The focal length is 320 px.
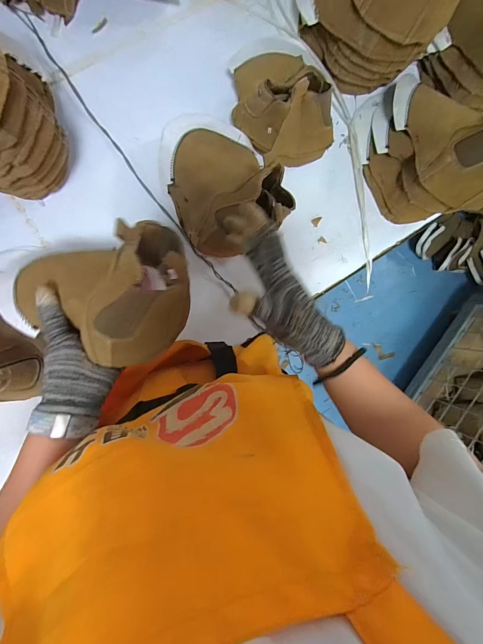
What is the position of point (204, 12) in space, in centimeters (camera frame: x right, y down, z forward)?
(-7.1, -59.7, 61.0)

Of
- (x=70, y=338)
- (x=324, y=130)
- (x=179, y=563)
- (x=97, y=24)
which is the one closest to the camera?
(x=179, y=563)

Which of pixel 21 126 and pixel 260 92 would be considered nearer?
pixel 21 126

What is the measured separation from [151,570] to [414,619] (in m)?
0.126

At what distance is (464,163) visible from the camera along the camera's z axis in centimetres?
47.6

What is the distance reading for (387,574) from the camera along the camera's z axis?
0.153m

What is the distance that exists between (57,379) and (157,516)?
0.706ft

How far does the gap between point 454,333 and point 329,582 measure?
57.97 inches

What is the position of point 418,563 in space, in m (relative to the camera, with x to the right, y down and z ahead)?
(0.088, 0.120, 0.157)

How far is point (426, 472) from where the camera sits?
0.282 m

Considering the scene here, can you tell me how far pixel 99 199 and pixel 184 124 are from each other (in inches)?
7.87

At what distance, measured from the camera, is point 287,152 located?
0.556m

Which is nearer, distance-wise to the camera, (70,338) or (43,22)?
(70,338)

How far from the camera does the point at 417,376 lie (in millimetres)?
1369

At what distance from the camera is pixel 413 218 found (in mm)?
630

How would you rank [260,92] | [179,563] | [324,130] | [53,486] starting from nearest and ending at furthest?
[179,563], [53,486], [260,92], [324,130]

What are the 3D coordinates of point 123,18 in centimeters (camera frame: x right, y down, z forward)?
(-21.9, -56.4, 58.7)

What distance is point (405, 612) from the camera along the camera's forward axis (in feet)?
0.452

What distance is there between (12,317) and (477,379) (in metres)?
1.396

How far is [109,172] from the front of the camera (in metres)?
0.573

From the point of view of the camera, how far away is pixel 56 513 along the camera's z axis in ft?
0.712

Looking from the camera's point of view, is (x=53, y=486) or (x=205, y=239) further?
(x=205, y=239)

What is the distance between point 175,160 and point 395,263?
50.14 inches
